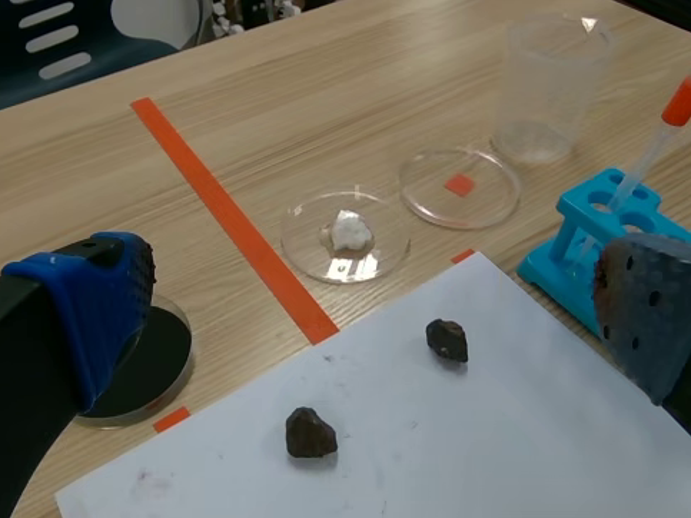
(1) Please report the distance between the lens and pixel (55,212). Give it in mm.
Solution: About 420 millimeters
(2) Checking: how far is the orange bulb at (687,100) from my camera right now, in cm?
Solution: About 25.3 centimeters
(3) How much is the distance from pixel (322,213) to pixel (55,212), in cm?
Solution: About 20.4 centimeters
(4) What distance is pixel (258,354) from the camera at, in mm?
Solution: About 339 millimeters
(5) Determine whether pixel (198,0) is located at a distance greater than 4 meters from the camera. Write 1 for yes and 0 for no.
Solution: 0
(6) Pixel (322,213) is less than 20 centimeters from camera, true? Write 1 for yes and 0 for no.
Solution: 0
